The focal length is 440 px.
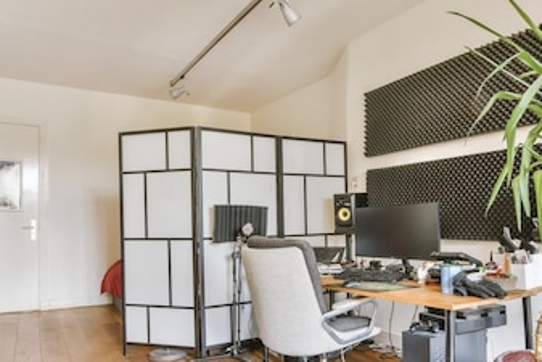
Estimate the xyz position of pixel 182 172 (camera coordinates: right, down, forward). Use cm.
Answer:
(-71, -4, 382)

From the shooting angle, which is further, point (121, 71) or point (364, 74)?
point (121, 71)

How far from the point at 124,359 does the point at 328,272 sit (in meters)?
1.86

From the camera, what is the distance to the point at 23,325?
16.2 feet

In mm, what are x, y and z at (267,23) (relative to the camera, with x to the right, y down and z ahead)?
(8, -1356, 4084)

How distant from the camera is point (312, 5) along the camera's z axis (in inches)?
145

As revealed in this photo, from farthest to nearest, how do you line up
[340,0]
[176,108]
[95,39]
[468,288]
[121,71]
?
1. [176,108]
2. [121,71]
3. [95,39]
4. [340,0]
5. [468,288]

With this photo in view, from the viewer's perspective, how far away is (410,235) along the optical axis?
9.08ft

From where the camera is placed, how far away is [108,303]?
20.0ft

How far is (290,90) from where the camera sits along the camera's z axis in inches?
233

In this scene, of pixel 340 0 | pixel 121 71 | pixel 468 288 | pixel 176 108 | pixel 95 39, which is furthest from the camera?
pixel 176 108

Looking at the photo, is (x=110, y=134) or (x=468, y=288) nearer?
(x=468, y=288)

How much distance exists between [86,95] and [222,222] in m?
3.57

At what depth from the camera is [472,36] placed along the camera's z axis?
3042mm

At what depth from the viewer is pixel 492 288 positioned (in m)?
1.91

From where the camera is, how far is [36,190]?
19.4 ft

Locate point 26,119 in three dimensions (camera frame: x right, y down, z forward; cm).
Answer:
(-291, -69, 595)

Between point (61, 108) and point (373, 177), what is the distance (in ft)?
14.1

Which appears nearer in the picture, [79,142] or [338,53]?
[338,53]

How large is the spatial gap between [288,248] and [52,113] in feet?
15.8

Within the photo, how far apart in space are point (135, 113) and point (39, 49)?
1745 mm

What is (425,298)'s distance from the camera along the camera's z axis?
1.97 meters

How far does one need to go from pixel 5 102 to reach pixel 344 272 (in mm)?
4909
